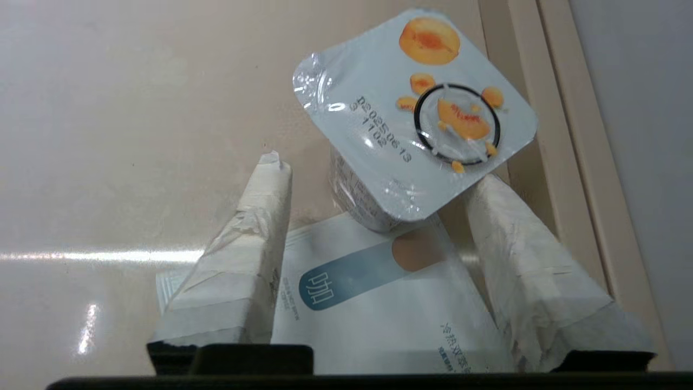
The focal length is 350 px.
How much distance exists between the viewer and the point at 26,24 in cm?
19.2

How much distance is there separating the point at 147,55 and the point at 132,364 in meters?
0.151

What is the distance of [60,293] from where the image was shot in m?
0.144

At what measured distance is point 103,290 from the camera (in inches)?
5.69

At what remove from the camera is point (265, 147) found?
0.170 m

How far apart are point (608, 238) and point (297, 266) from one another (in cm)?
11.9

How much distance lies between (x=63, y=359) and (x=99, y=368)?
0.015 meters

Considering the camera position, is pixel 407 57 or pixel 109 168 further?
pixel 109 168

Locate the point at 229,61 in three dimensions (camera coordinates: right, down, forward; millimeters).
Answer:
(-63, -72, 188)

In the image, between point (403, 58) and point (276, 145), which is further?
point (276, 145)

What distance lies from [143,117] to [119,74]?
3.2 cm

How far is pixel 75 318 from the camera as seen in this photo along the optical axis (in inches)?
5.53

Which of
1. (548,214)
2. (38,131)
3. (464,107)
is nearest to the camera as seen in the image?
(464,107)

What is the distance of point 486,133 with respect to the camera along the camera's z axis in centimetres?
10.4

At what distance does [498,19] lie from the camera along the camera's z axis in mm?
178

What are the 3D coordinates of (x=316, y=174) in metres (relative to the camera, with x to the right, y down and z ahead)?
(-0.015, -0.011, 0.165)

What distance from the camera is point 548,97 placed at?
15.3 centimetres

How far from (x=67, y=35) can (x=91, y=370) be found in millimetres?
173

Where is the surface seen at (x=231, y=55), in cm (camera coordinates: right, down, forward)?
(-6.2, -7.6, 18.9)

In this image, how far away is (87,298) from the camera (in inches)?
5.64

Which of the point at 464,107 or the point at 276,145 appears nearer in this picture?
the point at 464,107

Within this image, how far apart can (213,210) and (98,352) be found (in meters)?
0.069

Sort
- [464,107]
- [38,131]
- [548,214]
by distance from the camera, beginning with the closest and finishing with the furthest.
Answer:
[464,107]
[548,214]
[38,131]
